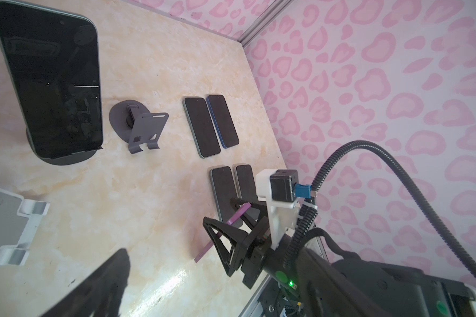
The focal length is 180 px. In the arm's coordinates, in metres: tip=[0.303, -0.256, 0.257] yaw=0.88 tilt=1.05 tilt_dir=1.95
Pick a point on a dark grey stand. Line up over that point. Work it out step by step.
Dark grey stand: at (137, 125)
Going straight down, the gripper lands at: (104, 247)
Gap right in the picture ~ -0.001 m
Gap up in the picture ~ 0.168 m
Picture right, in the arm's axes = (cos(yaw), sin(yaw)) = (cos(0.88), sin(0.88)) = (0.637, 0.771)
Picture up, in the arm's axes = (-sin(yaw), cos(yaw)) = (-0.771, 0.637)
Move = gap right * picture right + gap up * picture up = -0.001 * (0.637, 0.771) + 0.168 * (-0.771, 0.637) = (-0.130, 0.106) m
New position = tip + move = (0.303, -0.256) + (-0.130, 0.106) = (0.173, -0.150) m
Distance to move = sqrt((-0.130)**2 + 0.106**2) = 0.168 m
Lined up already (within 0.02 m)? 0.168 >= 0.02, so no
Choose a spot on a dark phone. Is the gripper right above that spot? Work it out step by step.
Dark phone: at (48, 40)
Going straight down, the gripper lands at: (104, 247)
Gap right in the picture ~ -0.110 m
Gap up in the picture ~ 0.163 m
Picture right, in the arm's axes = (cos(yaw), sin(yaw)) = (cos(0.88), sin(0.88)) = (0.637, 0.771)
Picture up, in the arm's axes = (-sin(yaw), cos(yaw)) = (-0.771, 0.637)
Move = gap right * picture right + gap up * picture up = -0.110 * (0.637, 0.771) + 0.163 * (-0.771, 0.637) = (-0.196, 0.019) m
New position = tip + move = (0.303, -0.256) + (-0.196, 0.019) = (0.107, -0.237) m
Distance to move = sqrt((-0.196)**2 + 0.019**2) = 0.197 m
Lined up (within 0.02 m)? 0.197 >= 0.02, so no
